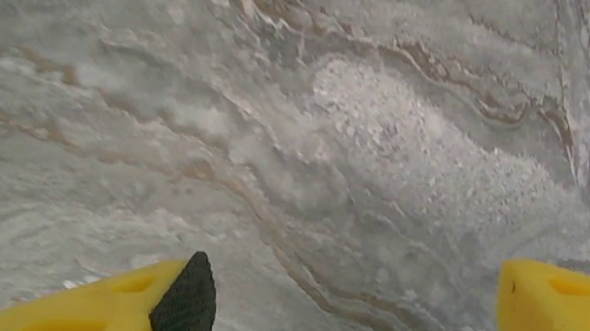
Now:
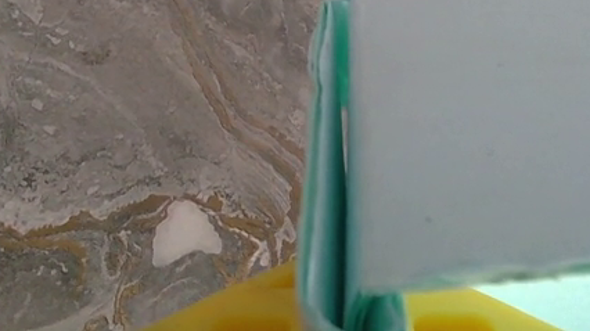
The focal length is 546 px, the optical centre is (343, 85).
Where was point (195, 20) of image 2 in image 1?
[278, 225]
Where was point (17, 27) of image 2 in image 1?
hidden
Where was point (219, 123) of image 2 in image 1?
[319, 308]
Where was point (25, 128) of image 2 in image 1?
out of view
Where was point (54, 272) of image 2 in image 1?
out of view
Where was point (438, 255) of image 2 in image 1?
moved
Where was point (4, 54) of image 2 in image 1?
hidden
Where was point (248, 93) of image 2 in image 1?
[336, 271]
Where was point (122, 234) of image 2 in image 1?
out of view
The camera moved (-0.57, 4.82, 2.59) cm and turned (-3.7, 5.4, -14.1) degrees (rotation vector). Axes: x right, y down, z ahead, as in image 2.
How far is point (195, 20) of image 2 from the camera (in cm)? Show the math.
Match in image 1: (278, 225)
Lens distortion: small
With the camera's turn undone = (278, 225) rotated by (3.7, -5.4, 14.1) degrees = (199, 164)
Disparity in y = 164 - 20 = 144 px
Pixels from centre = 164 - 85 = 79 px
Depth = (focal length * move down - pixels from centre * move ahead) / disparity = (546 * 4.82 - 79 * 2.59) / 144 = (2631.72 - 204.61) / 144 = 2427.11 / 144 = 16.9 cm
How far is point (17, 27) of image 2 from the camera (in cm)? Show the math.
Match in image 1: hidden, so can't triangulate
Depth by eye ~ 13.4 cm
